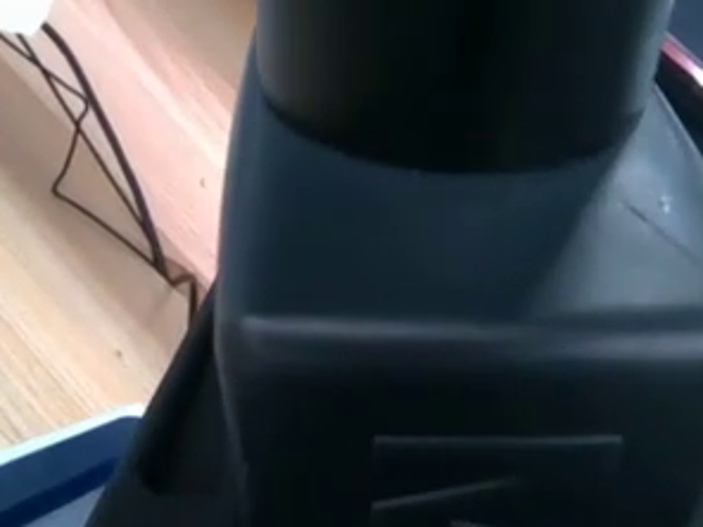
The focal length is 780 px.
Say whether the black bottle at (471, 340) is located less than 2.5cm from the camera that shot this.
nope
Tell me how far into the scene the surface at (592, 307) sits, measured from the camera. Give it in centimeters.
5.2
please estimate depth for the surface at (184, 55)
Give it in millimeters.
529
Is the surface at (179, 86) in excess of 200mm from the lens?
yep
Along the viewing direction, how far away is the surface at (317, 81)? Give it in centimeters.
6.1
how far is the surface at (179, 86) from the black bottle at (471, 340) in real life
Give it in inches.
20.1
